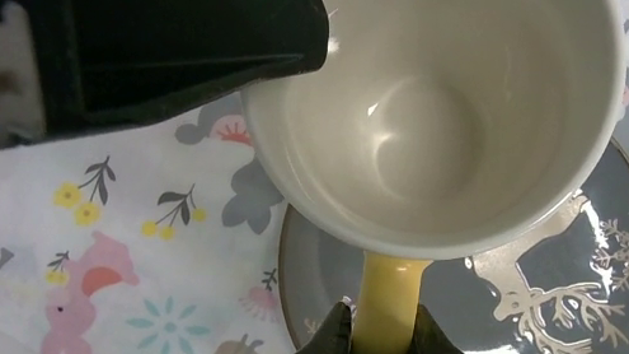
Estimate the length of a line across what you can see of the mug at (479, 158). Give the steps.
Actual size ≈ 7.4 cm
Opposite edges: (259, 158), (599, 158)
Size in the image = 599 − 259 = 340 px
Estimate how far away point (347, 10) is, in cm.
12.9
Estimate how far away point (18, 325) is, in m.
0.267
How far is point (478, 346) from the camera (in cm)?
28.2
